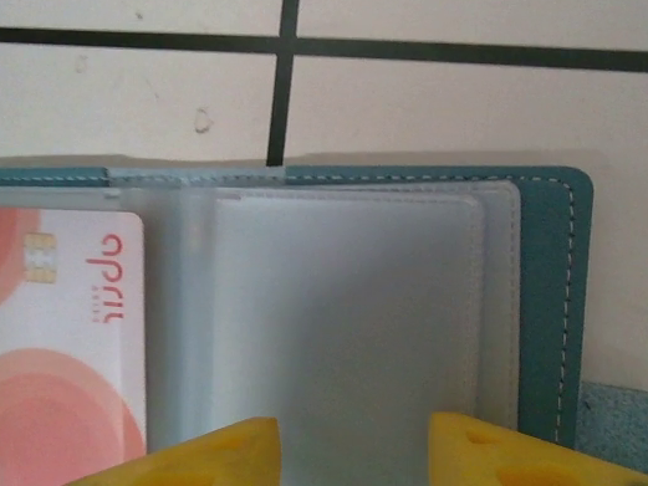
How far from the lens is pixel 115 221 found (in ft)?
0.350

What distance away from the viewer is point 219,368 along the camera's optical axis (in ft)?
0.347

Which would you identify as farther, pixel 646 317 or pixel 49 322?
pixel 49 322

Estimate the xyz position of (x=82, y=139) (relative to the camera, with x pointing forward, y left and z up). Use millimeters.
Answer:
(121, 58, 25)

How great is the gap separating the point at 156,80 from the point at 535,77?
82 mm

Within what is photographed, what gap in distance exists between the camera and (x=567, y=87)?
0.303ft

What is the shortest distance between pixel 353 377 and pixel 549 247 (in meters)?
0.045

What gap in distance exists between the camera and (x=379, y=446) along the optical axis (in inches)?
3.75

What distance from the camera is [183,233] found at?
0.107 metres

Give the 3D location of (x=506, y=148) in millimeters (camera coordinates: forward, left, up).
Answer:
(96, -36, 18)

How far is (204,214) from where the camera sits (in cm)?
10.6

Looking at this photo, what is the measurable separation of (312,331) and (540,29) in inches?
2.89

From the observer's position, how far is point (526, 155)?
9.5 centimetres

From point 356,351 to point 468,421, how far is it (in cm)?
2.5

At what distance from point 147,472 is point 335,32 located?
8.8 cm

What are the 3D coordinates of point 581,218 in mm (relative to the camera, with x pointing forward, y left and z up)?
(89, -48, 5)

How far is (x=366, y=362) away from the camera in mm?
96

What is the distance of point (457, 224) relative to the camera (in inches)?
3.60

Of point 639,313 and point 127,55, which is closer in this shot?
point 639,313

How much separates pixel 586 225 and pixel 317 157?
5.5cm
